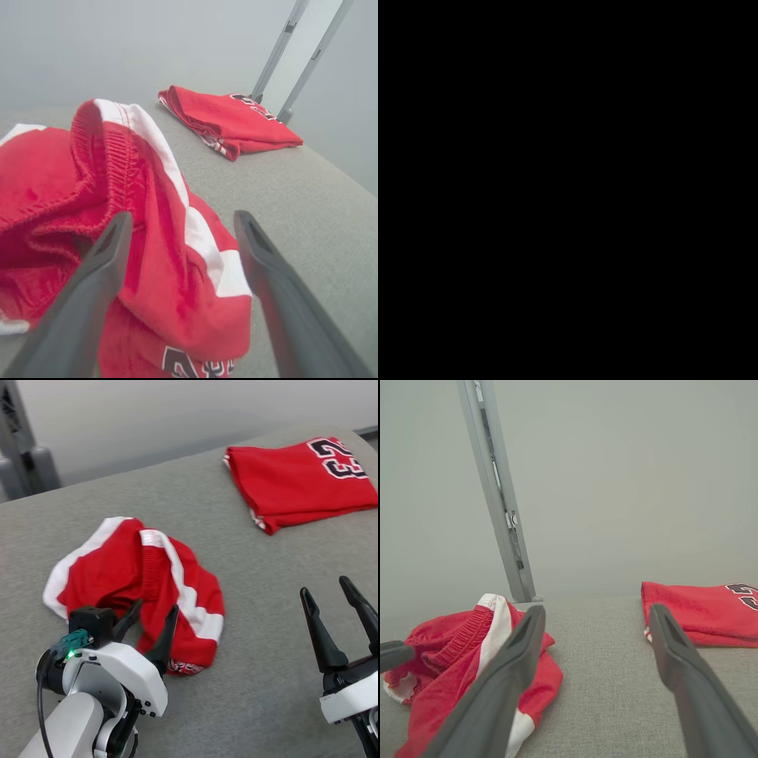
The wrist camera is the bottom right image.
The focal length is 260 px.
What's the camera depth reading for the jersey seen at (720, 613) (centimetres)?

32.1 centimeters

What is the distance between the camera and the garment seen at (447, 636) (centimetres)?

27.0 centimeters

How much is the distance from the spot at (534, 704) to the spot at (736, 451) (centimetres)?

69.0 centimeters

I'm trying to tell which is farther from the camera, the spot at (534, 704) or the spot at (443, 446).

the spot at (443, 446)

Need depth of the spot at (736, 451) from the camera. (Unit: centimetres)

59.4 centimeters

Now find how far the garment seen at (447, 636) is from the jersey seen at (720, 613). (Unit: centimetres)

32.7 centimeters

